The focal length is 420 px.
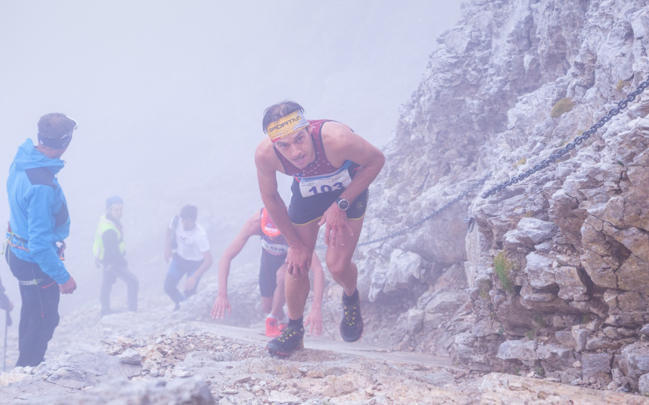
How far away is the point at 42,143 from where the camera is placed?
5695 millimetres

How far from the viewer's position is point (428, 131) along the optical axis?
9398mm

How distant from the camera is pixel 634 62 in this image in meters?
4.78

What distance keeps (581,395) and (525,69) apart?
6.73 metres

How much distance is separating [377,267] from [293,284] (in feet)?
12.6

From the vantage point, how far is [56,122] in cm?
577

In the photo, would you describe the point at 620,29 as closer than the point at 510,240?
No

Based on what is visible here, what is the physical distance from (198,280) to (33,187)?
7163 millimetres

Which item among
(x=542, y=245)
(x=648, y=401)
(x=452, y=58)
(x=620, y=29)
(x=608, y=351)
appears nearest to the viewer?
(x=648, y=401)

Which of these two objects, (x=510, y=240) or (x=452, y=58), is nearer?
(x=510, y=240)

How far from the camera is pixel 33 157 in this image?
5590mm

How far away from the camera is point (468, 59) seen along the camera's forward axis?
29.5 feet

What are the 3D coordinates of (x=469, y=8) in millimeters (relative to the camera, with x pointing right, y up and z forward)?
(3383, 4525, 9719)

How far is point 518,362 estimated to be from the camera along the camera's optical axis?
3.81m

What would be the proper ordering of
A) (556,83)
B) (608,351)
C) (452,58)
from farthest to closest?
(452,58), (556,83), (608,351)

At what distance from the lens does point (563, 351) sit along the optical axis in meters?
3.43

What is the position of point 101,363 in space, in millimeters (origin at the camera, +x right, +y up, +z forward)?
(-2196, -1585, 4102)

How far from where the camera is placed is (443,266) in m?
7.43

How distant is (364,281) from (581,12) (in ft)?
19.7

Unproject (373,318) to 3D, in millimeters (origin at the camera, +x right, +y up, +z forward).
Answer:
(932, -2218, 7930)

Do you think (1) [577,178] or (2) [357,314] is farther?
(2) [357,314]

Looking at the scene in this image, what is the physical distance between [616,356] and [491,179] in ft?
9.97

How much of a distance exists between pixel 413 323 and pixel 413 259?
1.41m
